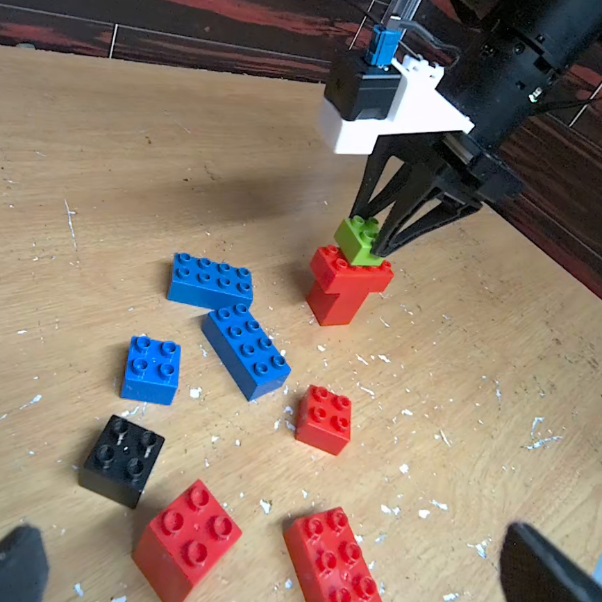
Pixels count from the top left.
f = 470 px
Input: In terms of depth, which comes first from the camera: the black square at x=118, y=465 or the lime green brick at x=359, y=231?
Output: the black square
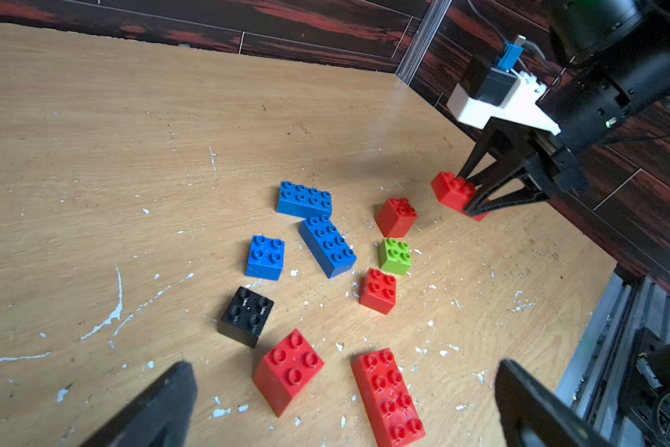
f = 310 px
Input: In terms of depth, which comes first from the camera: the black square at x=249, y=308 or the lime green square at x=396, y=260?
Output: the black square
